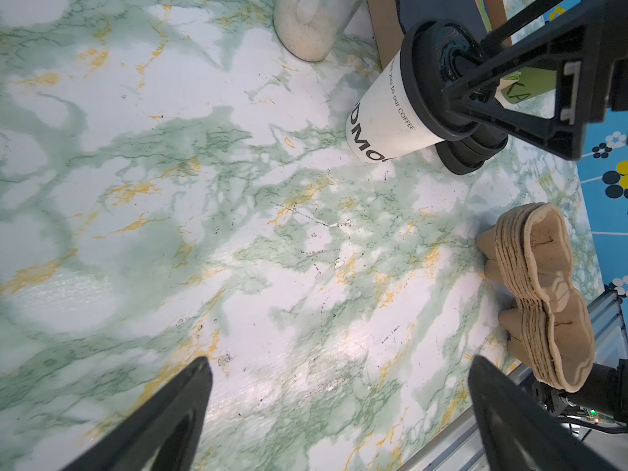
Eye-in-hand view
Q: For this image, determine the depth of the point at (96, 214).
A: 19.3 cm
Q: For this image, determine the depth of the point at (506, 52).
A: 12.4 cm
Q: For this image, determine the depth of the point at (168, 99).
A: 21.4 cm
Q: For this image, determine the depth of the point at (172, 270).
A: 20.8 cm
